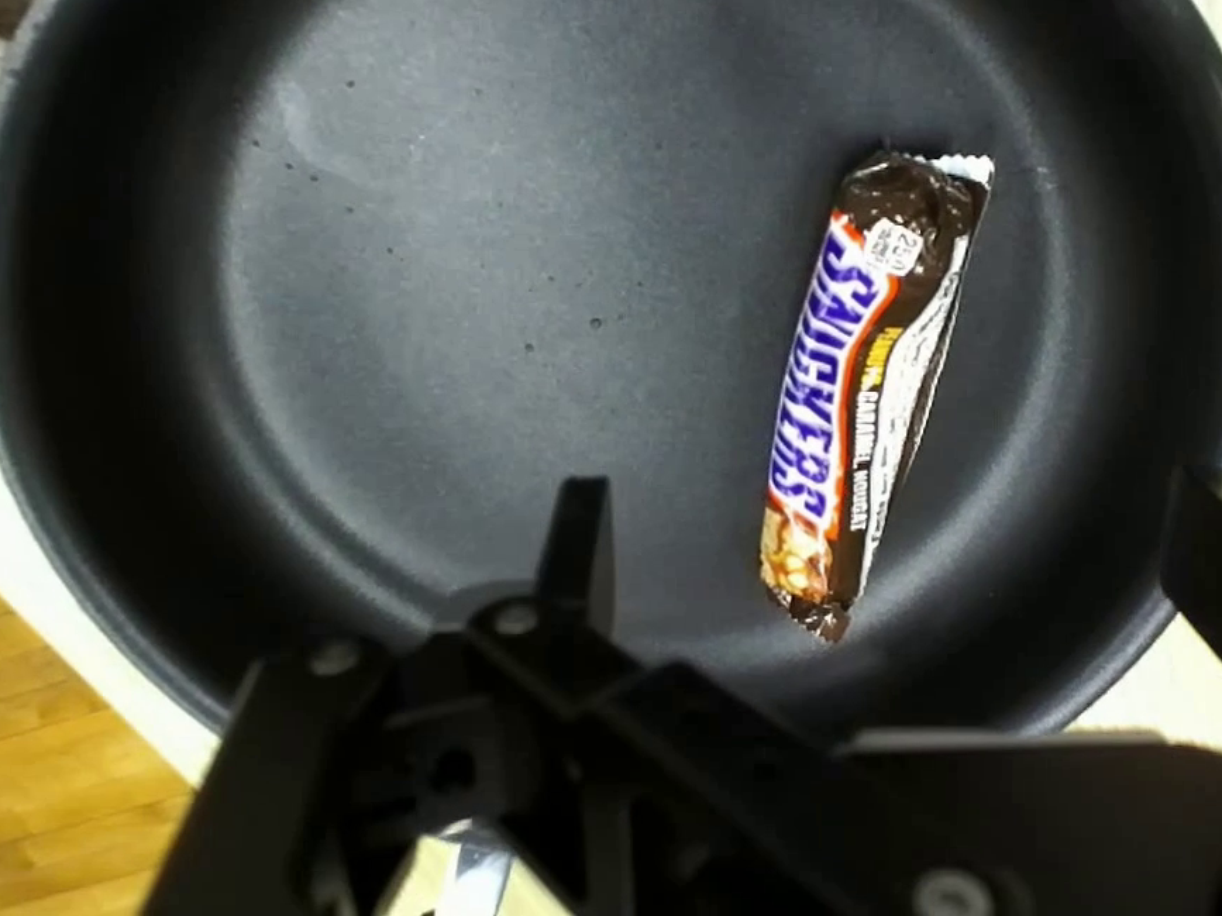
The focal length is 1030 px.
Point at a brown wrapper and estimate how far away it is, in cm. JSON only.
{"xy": [877, 319], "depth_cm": 24.4}
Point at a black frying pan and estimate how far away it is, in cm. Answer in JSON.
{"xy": [420, 150], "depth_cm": 25.4}
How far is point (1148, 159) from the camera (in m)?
0.229
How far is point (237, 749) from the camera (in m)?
0.095
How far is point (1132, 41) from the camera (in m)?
0.198
